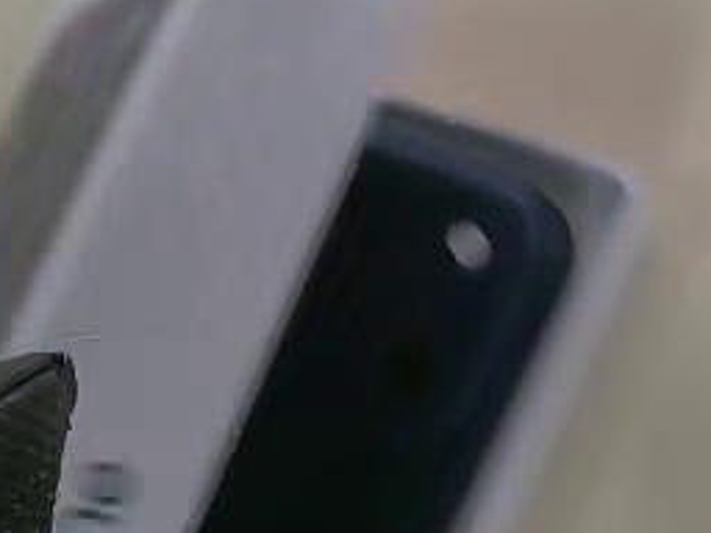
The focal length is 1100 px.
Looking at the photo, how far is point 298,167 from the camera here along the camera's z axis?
0.14m

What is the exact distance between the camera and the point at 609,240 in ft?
0.54

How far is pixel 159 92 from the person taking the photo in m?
0.13

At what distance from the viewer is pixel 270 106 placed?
0.444 feet

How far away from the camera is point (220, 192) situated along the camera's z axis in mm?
132

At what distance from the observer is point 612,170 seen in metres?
0.17

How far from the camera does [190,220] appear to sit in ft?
0.43

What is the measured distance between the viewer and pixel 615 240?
16.3 cm

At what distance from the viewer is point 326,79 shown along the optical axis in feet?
0.45
